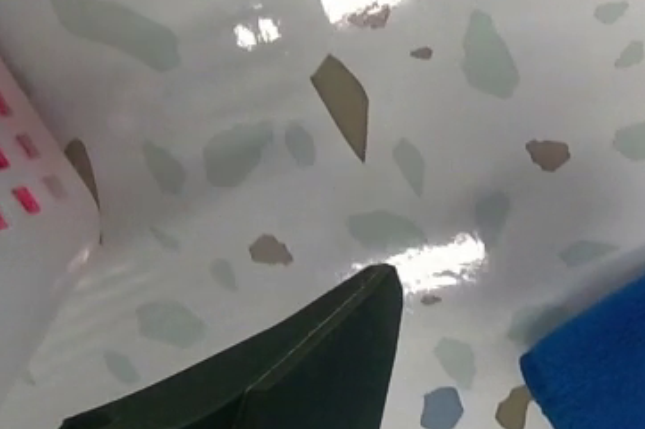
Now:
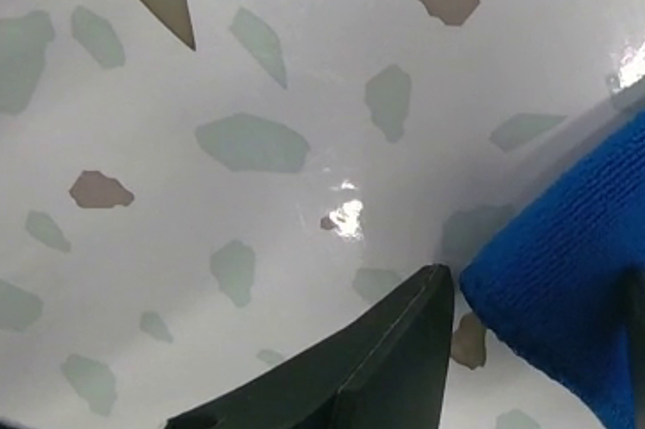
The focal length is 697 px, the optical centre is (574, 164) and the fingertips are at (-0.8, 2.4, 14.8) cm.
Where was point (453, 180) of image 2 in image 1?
[527, 282]
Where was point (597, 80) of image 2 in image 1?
out of view
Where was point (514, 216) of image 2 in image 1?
[570, 318]
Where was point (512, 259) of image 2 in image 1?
[563, 352]
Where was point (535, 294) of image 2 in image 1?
[576, 383]
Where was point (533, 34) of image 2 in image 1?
[604, 185]
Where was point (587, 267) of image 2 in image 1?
[622, 369]
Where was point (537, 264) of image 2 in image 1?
[581, 356]
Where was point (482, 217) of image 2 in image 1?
[544, 315]
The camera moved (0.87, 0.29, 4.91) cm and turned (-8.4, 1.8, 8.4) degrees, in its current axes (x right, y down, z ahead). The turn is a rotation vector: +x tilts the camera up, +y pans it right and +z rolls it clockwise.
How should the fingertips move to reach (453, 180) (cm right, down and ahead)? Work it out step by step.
In image 1: (527, 282)
Lens distortion: small
With the camera's turn undone = (527, 282) rotated by (8.4, -1.8, -8.4) degrees = (516, 186)
Disparity in x = 516 − 453 = 63 px
Pixels from centre = 516 − 574 = -58 px
Depth = (focal length × move right − pixels from centre × move ahead) ÷ disparity = (697 × 0.87 − (-58) × 4.91) ÷ 63 = (606.39 − (-284.78)) ÷ 63 = 891.17 ÷ 63 = 14.1 cm
Right of the camera = (x − centre x) × depth ÷ focal length = (453 − 574) × 14.1 ÷ 697 = -2.4 cm
Down from the camera = (y − centre y) × depth ÷ focal length = (180 − 164) × 14.1 ÷ 697 = 0.3 cm
From the fingertips = (right, down, depth) − fingertips = (-2.4, 0.3, 14.1) − (-0.8, 2.4, 14.8) = (-1.6, -2.1, -0.7) cm
Between the fingers? no
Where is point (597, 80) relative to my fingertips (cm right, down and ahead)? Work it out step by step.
In image 1: out of view, so can't triangulate
Depth by eye ≈ 13.8 cm
Right of the camera = (x − centre x) × depth ÷ focal length = (597 − 574) × 13.8 ÷ 697 = 0.5 cm
Down from the camera = (y − centre y) × depth ÷ focal length = (80 − 164) × 13.8 ÷ 697 = -1.7 cm
From the fingertips = (right, down, depth) − fingertips = (0.5, -1.7, 13.8) − (-0.8, 2.4, 14.8) = (1.3, -4.1, -1.0) cm
Between the fingers? no
